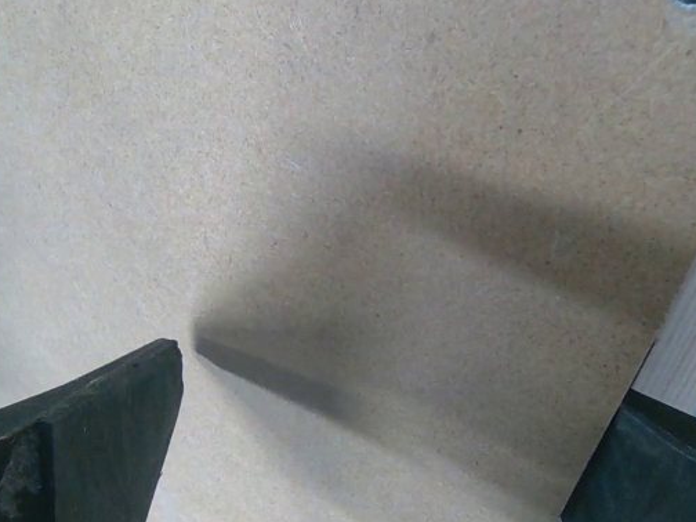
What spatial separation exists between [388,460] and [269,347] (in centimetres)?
3.8

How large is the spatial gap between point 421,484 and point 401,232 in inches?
2.46

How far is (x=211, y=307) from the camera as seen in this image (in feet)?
0.49

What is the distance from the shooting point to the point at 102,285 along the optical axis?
0.18 meters

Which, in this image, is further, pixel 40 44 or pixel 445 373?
pixel 40 44

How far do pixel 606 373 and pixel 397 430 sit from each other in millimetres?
51

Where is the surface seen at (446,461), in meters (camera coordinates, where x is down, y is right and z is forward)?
(0.043, 0.021, 0.125)

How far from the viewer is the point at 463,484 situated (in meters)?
0.12

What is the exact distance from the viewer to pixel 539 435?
0.355ft

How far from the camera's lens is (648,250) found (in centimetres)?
8.1

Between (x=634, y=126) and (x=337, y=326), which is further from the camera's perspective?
(x=337, y=326)

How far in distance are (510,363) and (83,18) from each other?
11.1 cm

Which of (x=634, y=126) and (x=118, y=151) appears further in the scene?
(x=118, y=151)

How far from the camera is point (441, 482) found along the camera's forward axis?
0.13 meters

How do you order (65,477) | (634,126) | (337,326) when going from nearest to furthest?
(634,126), (65,477), (337,326)

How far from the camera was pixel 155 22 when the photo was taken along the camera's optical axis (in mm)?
116

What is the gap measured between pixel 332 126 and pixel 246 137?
0.02 meters

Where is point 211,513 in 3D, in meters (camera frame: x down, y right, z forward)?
(0.087, -0.047, 0.206)

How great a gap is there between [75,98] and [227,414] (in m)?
0.09

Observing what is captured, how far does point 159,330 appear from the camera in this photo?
169 millimetres

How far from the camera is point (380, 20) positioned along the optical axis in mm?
89

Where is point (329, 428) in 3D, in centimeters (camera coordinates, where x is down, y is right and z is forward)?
(4.0, -0.4, 14.4)

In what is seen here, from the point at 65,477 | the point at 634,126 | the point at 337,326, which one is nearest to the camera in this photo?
the point at 634,126
